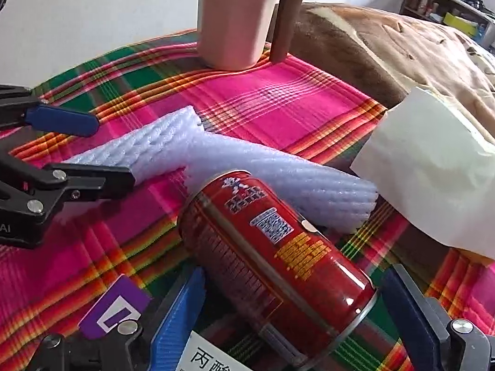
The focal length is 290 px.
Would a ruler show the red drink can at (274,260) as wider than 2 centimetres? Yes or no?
yes
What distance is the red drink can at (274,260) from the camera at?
10.5 centimetres or so.
